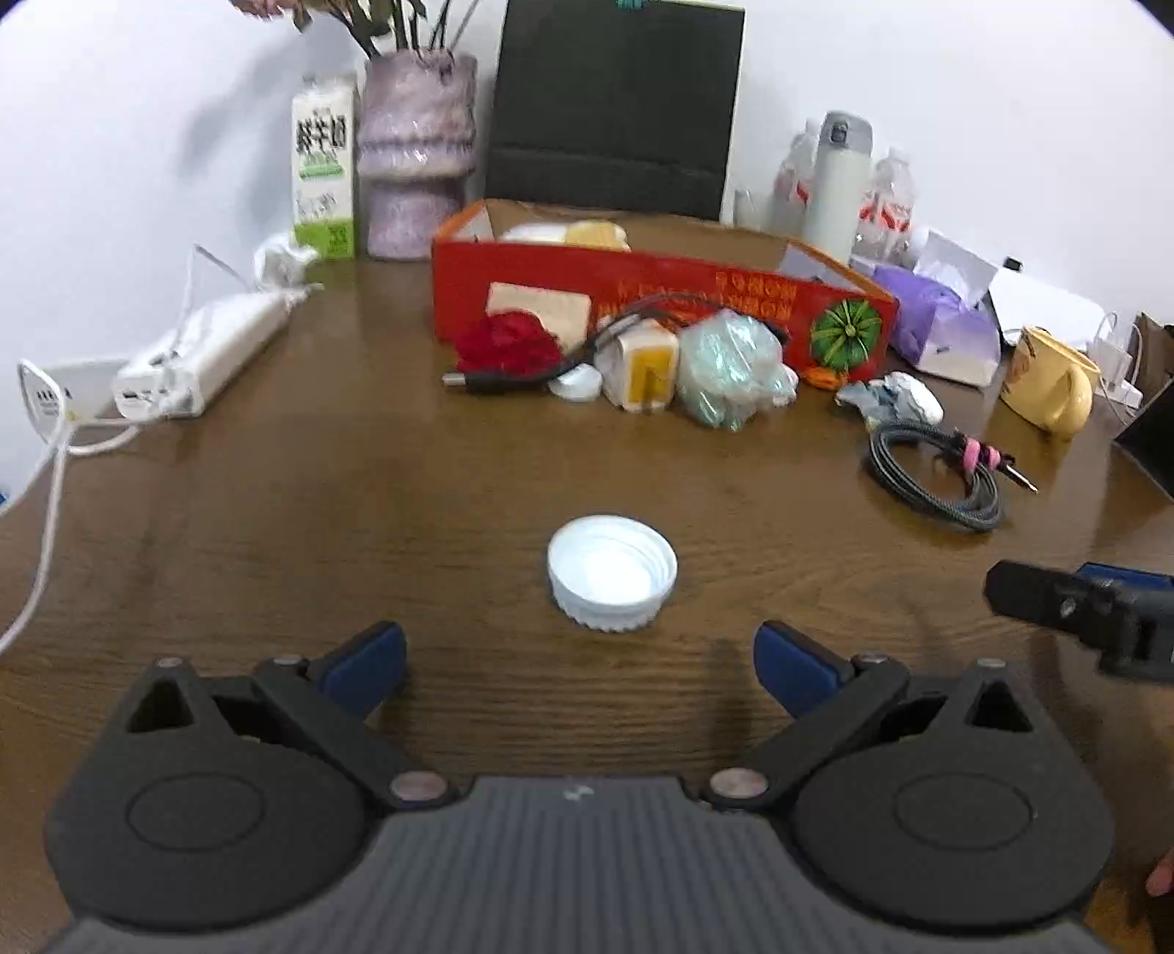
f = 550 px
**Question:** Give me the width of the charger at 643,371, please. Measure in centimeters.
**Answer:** Approximately 4.3 cm.

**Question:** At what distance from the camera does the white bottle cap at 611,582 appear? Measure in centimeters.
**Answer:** 16.8 cm from the camera.

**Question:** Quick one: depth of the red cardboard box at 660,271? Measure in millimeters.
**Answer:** Close to 317 mm.

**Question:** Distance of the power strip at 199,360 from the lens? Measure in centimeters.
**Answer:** Around 25.2 cm.

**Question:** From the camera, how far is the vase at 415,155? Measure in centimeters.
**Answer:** Maybe 46.7 cm.

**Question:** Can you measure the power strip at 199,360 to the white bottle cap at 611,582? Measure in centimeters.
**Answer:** Best guess: 26.4 cm.

